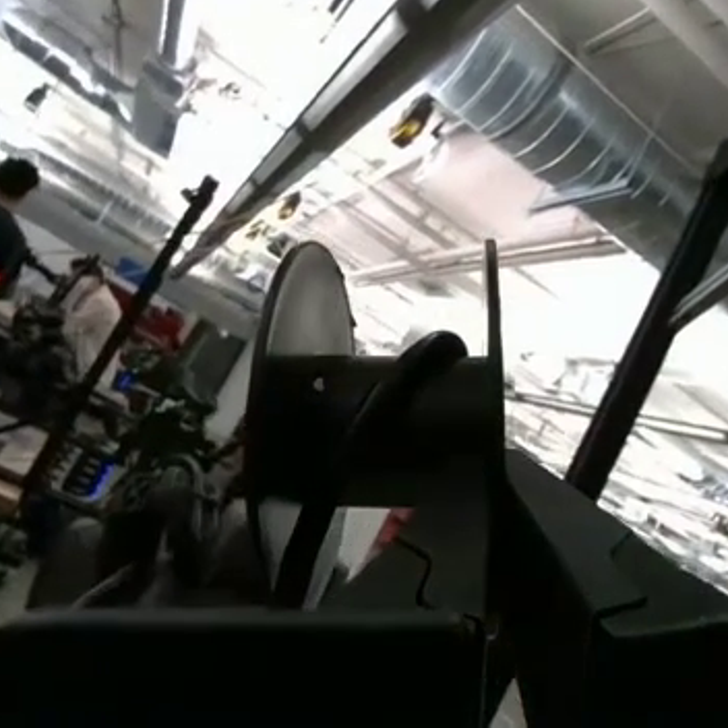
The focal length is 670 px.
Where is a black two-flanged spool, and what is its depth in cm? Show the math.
Pixel: (396, 462)
Edge pixels: (247, 406), (501, 406)
Span in pixels = 501 - 247 = 254 px
True span ≈ 4.6 cm
Depth = focal length × true span / span in pixels = 670 × 4.6 / 254 = 12.1 cm
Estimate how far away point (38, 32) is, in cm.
476.0
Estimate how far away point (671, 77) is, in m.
2.623
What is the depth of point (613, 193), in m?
2.787
